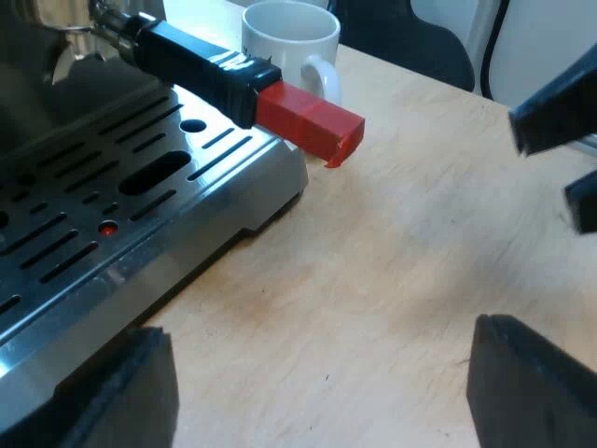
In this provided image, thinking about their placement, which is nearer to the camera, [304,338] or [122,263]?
[122,263]

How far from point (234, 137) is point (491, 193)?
0.741 ft

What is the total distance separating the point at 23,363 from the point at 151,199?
121 millimetres

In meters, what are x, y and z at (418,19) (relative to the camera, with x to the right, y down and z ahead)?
(0.221, -0.434, 1.127)

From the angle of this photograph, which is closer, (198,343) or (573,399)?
(573,399)

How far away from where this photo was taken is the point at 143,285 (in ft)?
1.039

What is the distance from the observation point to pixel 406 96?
591mm

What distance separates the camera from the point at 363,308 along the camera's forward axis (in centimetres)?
37.6

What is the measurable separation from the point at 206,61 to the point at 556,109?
15.3cm

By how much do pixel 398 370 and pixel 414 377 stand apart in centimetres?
1.0

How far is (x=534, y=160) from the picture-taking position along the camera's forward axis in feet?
1.727

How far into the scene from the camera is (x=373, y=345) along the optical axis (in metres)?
0.354

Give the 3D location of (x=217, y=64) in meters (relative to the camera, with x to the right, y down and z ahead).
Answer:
(-0.040, -0.077, 0.254)

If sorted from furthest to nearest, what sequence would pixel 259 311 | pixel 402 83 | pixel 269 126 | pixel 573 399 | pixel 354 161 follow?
pixel 402 83 → pixel 354 161 → pixel 259 311 → pixel 269 126 → pixel 573 399

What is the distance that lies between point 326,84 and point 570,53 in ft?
3.166

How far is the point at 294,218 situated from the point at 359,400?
15.9 cm

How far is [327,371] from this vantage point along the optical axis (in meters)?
0.337

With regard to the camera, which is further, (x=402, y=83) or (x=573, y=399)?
(x=402, y=83)

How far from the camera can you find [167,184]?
0.357m

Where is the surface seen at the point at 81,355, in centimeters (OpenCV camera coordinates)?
(-11.5, 6.0, 29.2)

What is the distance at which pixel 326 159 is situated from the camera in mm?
241

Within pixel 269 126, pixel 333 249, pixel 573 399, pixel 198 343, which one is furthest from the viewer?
pixel 333 249

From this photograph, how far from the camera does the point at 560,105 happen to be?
23.9 cm
